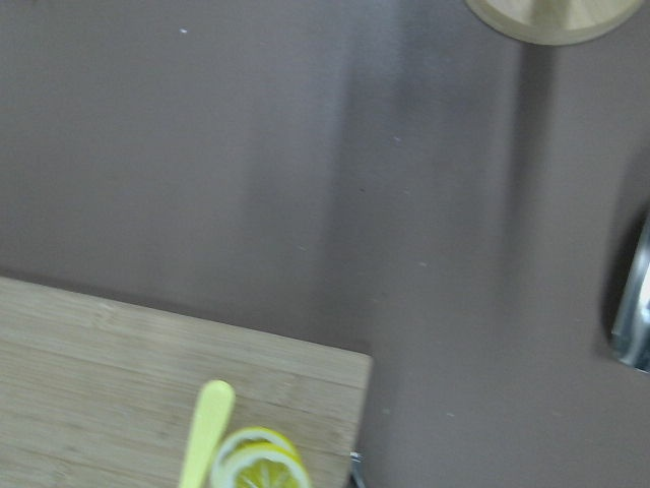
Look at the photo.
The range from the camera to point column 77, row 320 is 32.4 centimetres.
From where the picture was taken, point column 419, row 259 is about 33.0 centimetres away.
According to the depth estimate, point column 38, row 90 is 36.1 centimetres from the camera.
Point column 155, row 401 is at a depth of 31.5 centimetres.
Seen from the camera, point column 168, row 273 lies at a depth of 34.0 centimetres.
